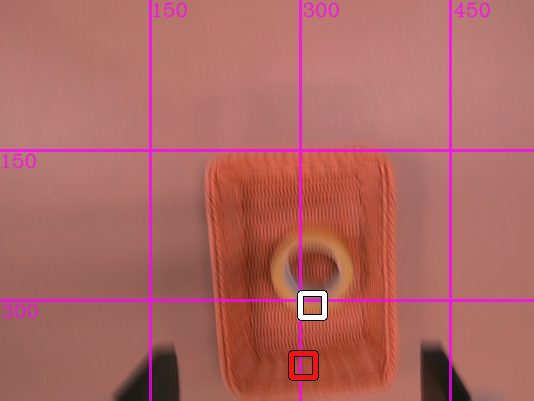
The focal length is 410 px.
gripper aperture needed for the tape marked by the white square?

About 10.9 centimeters, judging by the image.

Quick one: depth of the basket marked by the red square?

Estimated at 61.1 centimeters.

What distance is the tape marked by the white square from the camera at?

Roughly 56.9 centimeters.

